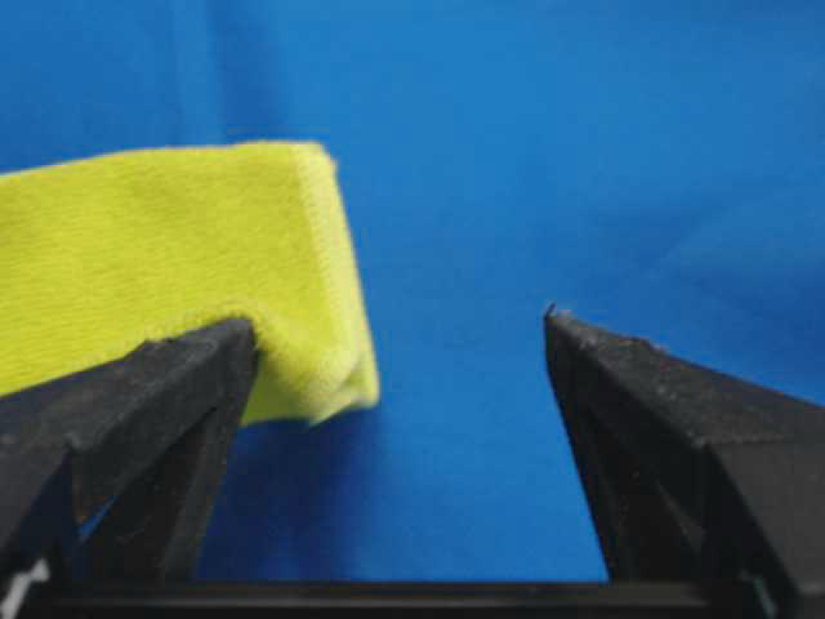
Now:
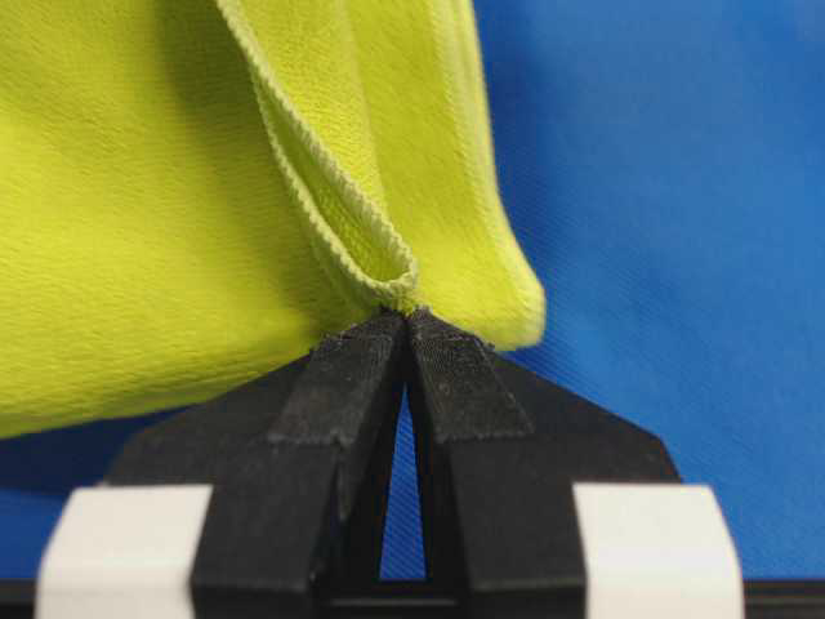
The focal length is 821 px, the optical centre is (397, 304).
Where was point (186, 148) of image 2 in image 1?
out of view
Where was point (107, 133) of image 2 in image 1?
out of view
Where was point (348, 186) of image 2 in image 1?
hidden
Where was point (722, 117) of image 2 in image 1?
[514, 356]
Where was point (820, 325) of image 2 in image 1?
hidden
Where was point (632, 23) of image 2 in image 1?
[427, 267]
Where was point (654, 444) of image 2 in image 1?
on the gripper
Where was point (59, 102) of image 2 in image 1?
out of view
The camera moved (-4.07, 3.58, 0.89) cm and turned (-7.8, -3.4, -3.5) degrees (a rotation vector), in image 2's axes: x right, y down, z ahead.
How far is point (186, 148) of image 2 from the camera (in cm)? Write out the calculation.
In image 1: out of view, so can't triangulate
Depth by eye ≈ 18.8 cm
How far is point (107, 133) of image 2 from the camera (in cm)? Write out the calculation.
In image 1: out of view, so can't triangulate
Depth by eye ≈ 18.8 cm
